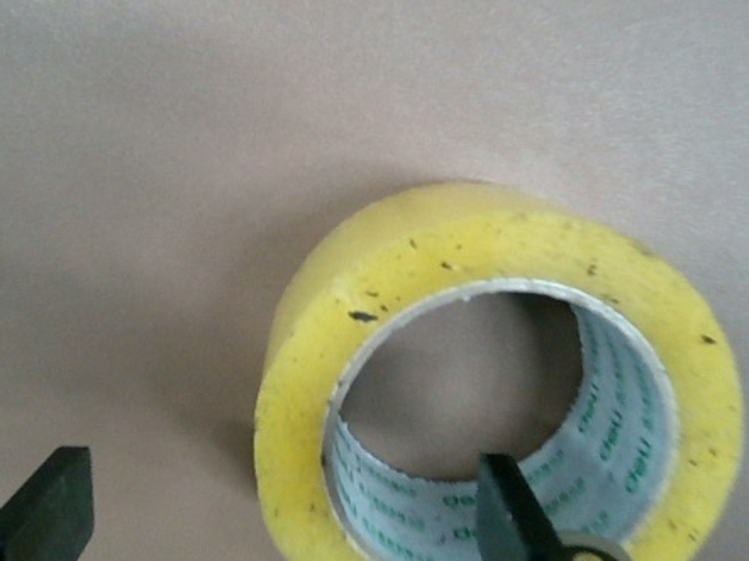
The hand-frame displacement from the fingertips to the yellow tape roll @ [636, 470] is 85 mm to the right, 7 mm up and 5 mm back.
